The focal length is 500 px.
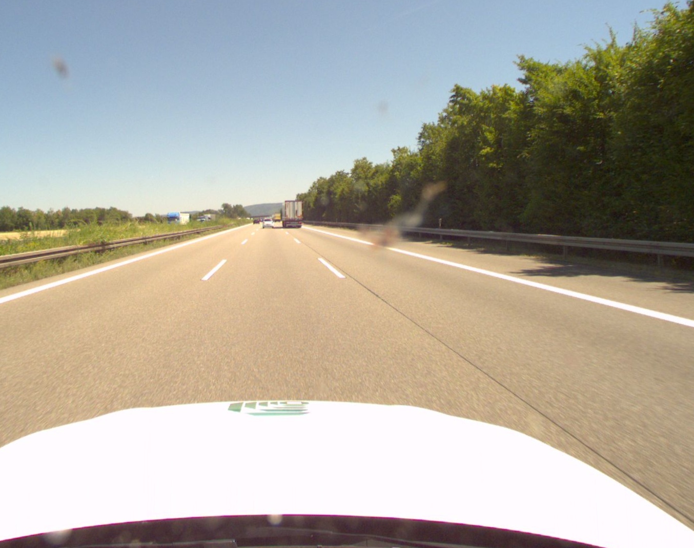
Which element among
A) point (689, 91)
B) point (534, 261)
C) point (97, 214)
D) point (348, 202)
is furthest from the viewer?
point (348, 202)

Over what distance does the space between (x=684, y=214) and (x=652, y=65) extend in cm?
444

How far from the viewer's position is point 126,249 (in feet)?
71.2

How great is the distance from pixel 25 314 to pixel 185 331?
326cm

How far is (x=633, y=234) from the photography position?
17.1m

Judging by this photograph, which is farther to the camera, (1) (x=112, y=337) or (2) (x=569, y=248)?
(2) (x=569, y=248)

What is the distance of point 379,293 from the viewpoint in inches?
402

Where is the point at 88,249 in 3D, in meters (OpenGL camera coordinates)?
(-9.79, 0.85, -17.43)

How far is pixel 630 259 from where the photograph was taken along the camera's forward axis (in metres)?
18.1

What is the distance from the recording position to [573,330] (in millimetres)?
7179

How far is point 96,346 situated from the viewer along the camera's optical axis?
224 inches

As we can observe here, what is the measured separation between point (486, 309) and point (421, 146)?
33878mm

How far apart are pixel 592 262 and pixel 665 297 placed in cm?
701

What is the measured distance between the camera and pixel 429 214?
34393mm

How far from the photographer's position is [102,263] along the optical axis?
16.9 m

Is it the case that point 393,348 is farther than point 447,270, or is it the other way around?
point 447,270

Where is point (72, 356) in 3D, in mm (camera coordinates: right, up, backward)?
(-3113, -937, -5298)

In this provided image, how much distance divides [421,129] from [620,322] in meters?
34.6

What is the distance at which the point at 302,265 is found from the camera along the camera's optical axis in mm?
16113

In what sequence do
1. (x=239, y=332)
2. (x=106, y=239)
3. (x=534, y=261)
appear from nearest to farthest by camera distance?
(x=239, y=332), (x=534, y=261), (x=106, y=239)

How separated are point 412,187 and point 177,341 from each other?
113 ft

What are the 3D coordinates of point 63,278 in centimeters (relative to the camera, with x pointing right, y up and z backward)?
(-767, -18, -1241)

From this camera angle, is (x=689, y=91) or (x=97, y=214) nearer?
(x=689, y=91)
